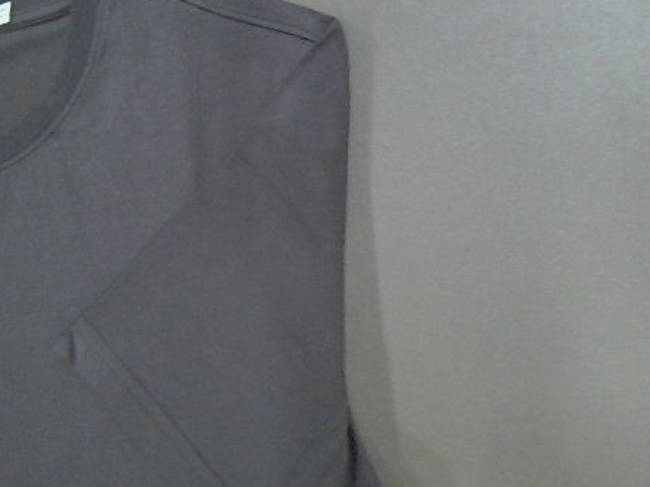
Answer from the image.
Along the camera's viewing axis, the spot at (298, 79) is 33 centimeters out.
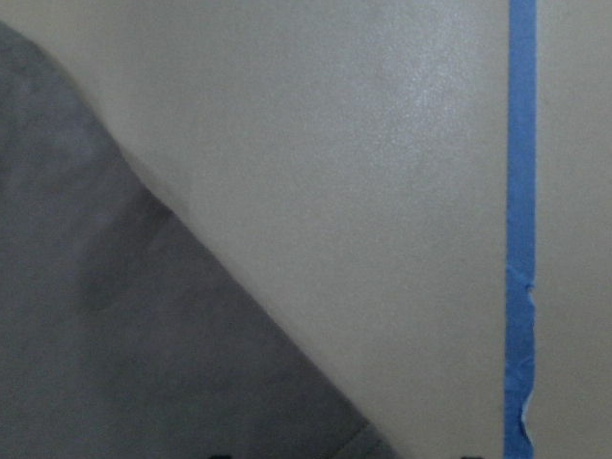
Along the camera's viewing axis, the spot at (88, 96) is 17 centimeters out.
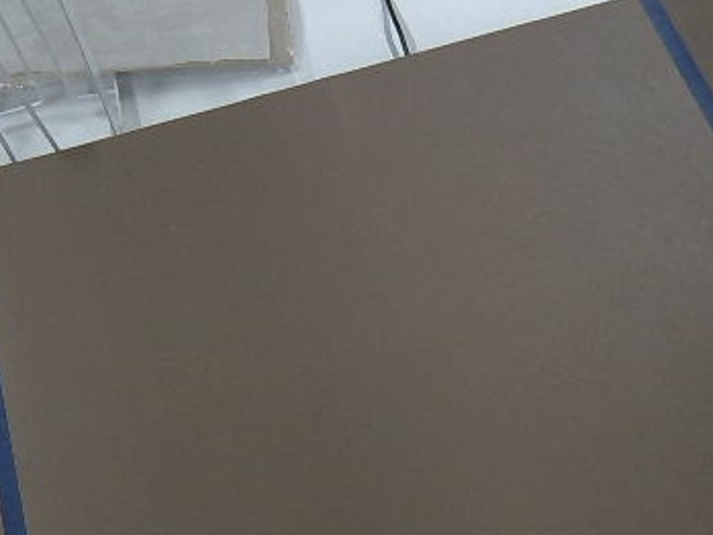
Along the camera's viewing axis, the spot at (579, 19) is 56 centimeters out.
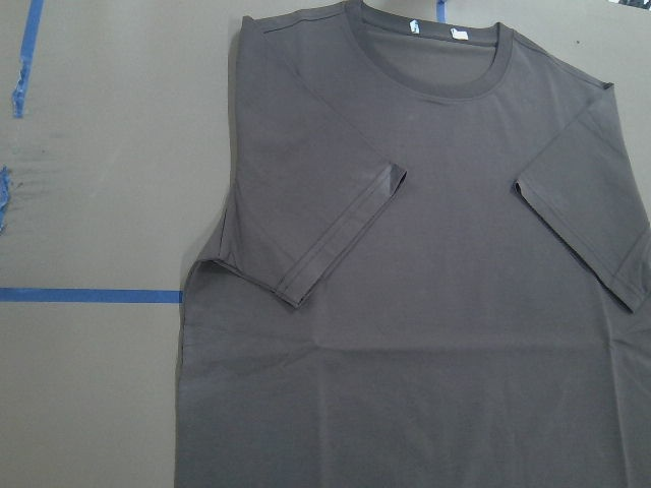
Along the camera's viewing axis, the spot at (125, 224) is 37 centimeters out.
